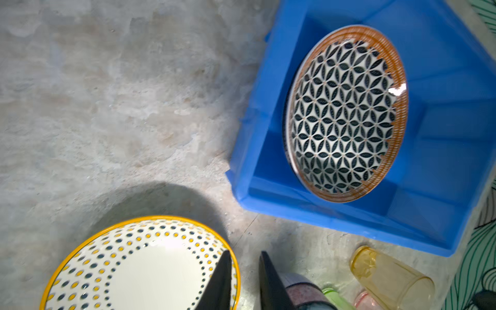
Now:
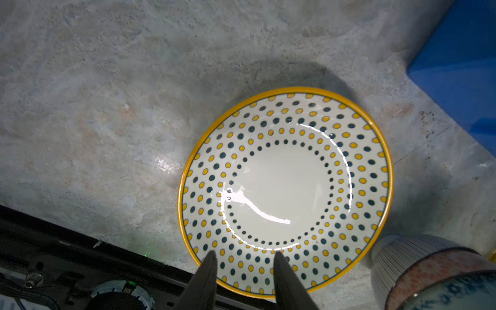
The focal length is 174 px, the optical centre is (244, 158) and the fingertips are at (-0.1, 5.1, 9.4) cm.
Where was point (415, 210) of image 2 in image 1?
[282, 250]
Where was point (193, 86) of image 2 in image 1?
[48, 228]
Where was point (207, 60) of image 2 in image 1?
[55, 207]
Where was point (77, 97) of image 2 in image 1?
out of view
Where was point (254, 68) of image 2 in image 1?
[102, 199]
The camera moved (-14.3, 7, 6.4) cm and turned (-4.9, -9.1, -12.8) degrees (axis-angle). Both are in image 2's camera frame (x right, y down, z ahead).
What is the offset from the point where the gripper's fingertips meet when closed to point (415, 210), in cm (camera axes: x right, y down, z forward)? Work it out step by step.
Same point in image 1: (282, 250)
Lens distortion: small
With the camera's turn undone = (282, 250) rotated by (4.9, 9.1, 12.8) degrees = (290, 244)
Disparity in x = 290 - 415 = -125 px
Pixels from centre = 290 - 244 = 46 px
Depth = (focal length * move right - pixels from centre * move ahead) / disparity = (174 * (-14.3) - 46 * 6.4) / (-125) = (-2488.2 - 294.4) / (-125) = -2782.6 / (-125) = 22.3 cm
Right of the camera ~ 22.0 cm
Down from the camera ~ 6.2 cm
From the fingertips = (right, down, depth) - fingertips = (22.0, 6.2, 22.3) - (-0.1, 5.1, 9.4) = (22.1, 1.1, 12.9) cm
Between the fingers? no
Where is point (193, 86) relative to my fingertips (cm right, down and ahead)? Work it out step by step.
Same point in image 1: (48, 228)
Lens distortion: small
With the camera's turn undone = (48, 228) rotated by (4.9, 9.1, 12.8) degrees = (97, 168)
Disparity in x = 97 - 193 = -96 px
Pixels from centre = 97 - 244 = -147 px
Depth = (focal length * move right - pixels from centre * move ahead) / disparity = (174 * (-14.3) - (-147) * 6.4) / (-96) = (-2488.2 - (-940.8)) / (-96) = -1547.4 / (-96) = 16.1 cm
Right of the camera ~ -4.7 cm
Down from the camera ~ -6.3 cm
From the fingertips = (right, down, depth) - fingertips = (-4.7, -6.3, 16.1) - (-0.1, 5.1, 9.4) = (-4.6, -11.4, 6.7) cm
Between the fingers? no
